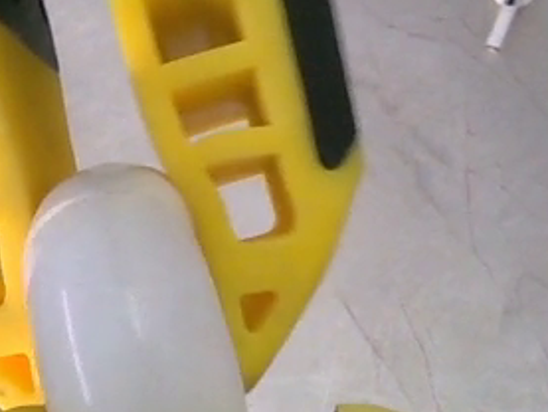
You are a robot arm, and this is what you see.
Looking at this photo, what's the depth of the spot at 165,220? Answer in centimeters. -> 8.6
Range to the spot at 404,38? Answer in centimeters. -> 31.7
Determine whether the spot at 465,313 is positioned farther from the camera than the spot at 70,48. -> no
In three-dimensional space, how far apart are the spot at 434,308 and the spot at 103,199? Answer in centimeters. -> 21.7
